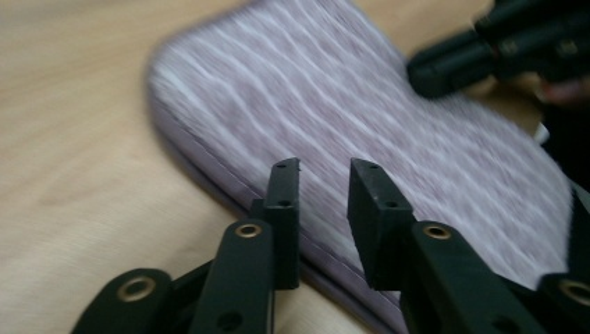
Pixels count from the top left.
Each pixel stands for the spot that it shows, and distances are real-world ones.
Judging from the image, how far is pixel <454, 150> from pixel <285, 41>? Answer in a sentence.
They're about 0.111 m apart.
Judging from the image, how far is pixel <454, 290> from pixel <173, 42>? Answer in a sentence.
They're about 0.147 m apart.
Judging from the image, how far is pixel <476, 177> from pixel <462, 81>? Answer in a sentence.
They're about 0.052 m apart.
